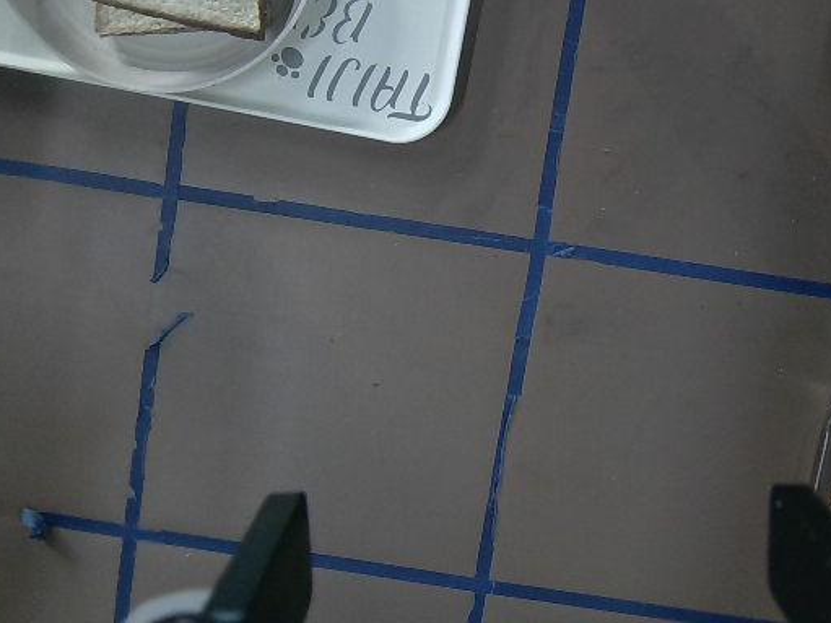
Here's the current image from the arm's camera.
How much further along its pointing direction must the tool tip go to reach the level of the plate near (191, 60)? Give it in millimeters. 339 mm.
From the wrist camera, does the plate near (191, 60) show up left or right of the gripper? Left.
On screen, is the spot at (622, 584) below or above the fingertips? Below.
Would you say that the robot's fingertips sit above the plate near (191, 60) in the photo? No.
